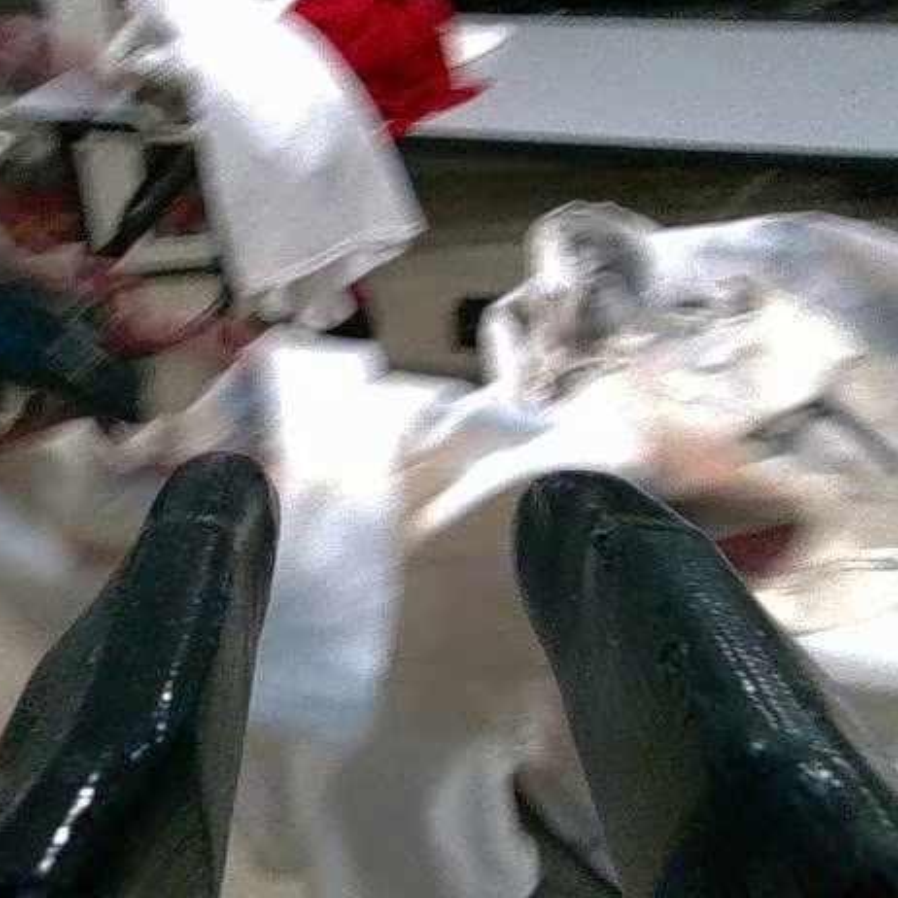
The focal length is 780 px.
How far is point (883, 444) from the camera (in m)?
0.484
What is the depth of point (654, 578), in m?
0.070
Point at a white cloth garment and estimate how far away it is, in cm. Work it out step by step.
Location: (310, 197)
Opposite edges: (202, 174), (356, 80)
Size in the image = sqrt((356 - 202)^2 + (174 - 80)^2) = 180 px
True size ≈ 20.4 cm
Distance from the camera = focal length * true size / size in the image = 780 * 20.4 / 180 = 88.4 cm
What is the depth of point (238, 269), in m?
0.951
